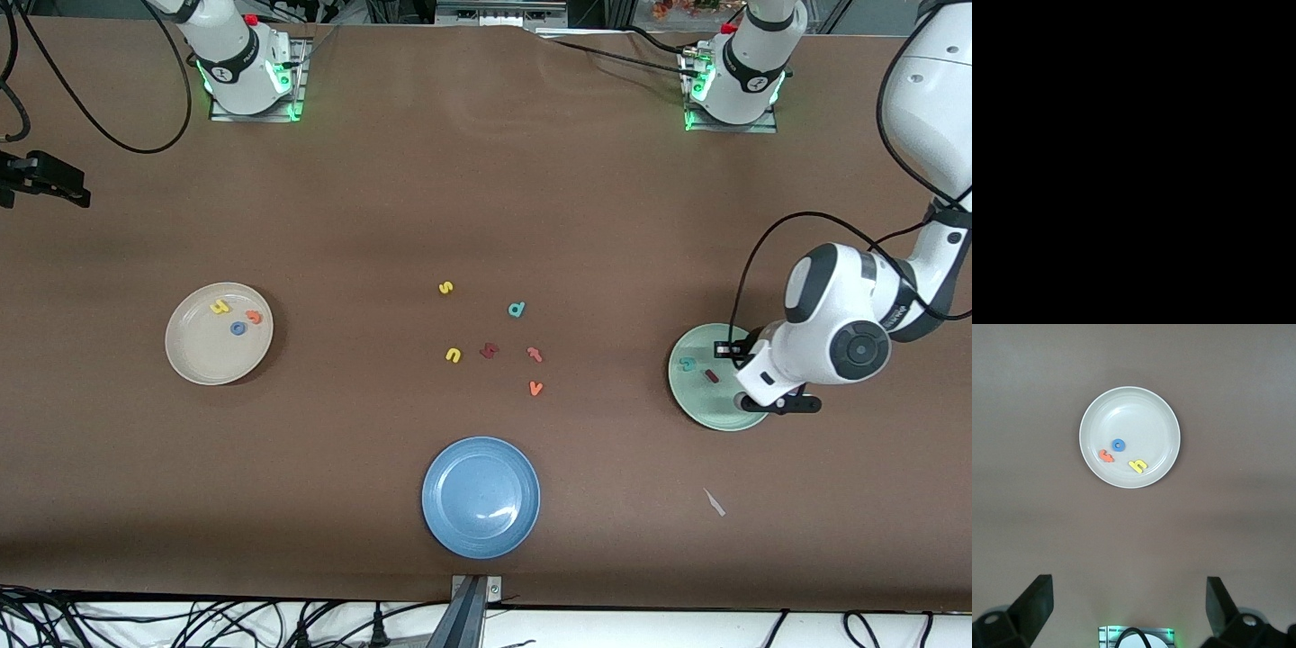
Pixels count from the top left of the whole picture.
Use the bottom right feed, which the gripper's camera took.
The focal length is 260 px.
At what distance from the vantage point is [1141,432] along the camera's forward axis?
1.729ft

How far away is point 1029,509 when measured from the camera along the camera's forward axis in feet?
1.96

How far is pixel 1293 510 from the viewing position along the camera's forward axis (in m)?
0.55

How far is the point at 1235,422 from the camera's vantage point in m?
0.51

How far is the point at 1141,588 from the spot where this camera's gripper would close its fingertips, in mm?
506

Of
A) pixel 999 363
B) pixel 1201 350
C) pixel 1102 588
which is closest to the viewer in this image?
pixel 1201 350

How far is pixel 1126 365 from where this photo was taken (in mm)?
500

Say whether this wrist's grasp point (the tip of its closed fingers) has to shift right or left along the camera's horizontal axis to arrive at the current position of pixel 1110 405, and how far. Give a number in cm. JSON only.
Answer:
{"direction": "left", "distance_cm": 4.5}

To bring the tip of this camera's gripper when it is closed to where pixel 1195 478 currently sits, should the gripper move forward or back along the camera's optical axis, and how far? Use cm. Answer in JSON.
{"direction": "forward", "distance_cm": 38.4}

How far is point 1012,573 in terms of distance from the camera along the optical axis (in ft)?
2.13

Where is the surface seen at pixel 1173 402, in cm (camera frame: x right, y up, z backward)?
(7.8, 16.4, -51.1)

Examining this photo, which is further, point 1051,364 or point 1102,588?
point 1102,588

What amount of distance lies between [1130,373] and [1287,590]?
61.0 centimetres

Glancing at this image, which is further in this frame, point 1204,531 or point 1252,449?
point 1204,531

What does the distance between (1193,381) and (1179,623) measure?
0.57m

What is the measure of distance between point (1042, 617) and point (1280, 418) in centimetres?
53.9

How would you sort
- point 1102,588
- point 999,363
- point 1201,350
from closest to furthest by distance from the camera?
point 1201,350 → point 999,363 → point 1102,588

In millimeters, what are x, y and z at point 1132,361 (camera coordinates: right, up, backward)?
(-3, 238, -496)

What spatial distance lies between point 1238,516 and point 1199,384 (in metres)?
0.29

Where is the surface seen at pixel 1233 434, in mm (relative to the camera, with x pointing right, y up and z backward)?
(202, 105, -518)

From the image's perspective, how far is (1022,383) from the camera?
20.56 inches

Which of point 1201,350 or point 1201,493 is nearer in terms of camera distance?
point 1201,350

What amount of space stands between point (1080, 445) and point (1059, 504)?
0.15m

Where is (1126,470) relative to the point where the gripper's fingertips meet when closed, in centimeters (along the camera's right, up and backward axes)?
(-1.4, 9.2, -38.5)

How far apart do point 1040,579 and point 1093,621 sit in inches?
24.02

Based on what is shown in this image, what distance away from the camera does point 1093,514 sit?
0.59m

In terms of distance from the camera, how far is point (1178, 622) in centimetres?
65.3
